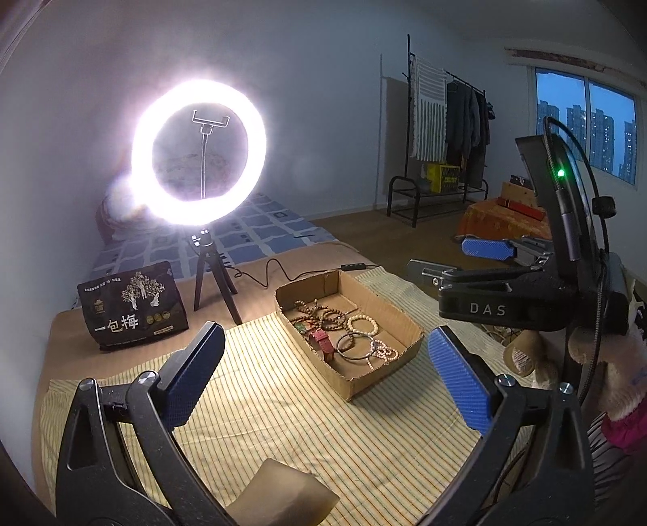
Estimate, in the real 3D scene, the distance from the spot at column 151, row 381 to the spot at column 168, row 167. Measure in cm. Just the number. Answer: 121
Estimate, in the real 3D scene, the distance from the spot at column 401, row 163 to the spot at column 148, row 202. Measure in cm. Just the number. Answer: 243
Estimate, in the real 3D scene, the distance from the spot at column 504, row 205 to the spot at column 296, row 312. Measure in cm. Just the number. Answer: 186
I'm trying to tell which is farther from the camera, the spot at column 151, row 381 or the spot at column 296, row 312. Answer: spot at column 296, row 312
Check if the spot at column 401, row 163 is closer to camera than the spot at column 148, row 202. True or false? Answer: false
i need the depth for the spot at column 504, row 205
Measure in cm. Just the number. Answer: 155
